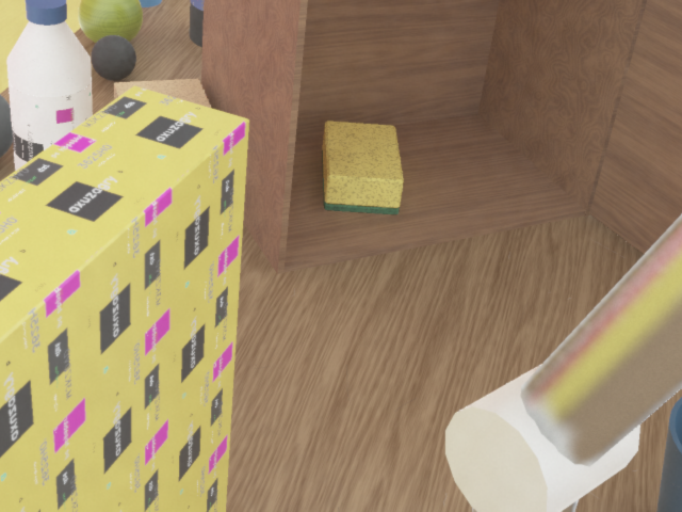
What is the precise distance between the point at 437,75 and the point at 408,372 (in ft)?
1.20

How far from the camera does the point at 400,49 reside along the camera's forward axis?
3.265ft

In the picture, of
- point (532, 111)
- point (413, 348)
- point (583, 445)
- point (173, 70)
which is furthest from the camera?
point (173, 70)

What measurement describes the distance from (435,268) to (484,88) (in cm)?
26.4

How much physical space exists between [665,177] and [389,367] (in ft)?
0.91

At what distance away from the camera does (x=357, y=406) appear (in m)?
0.73

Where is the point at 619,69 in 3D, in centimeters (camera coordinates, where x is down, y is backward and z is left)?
(-14.5, -87.9, -21.8)

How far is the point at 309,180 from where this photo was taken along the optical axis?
944 millimetres

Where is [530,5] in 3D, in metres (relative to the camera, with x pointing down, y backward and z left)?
(-0.216, -0.971, -0.164)

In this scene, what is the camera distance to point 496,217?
3.039 ft

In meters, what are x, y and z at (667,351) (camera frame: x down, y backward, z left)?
(0.035, -0.410, -0.119)

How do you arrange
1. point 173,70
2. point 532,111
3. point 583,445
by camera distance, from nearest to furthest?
point 583,445, point 532,111, point 173,70

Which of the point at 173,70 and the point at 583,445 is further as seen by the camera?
the point at 173,70

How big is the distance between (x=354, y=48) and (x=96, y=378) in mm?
632

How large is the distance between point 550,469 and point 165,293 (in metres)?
0.18

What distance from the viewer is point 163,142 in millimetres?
427

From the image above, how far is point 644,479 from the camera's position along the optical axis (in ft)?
2.30

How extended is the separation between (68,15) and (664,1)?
172.4cm

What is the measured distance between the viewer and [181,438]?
19.21 inches

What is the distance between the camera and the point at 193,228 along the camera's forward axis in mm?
430

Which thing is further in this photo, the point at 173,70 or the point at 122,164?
the point at 173,70

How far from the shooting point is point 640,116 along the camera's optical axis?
0.87 metres
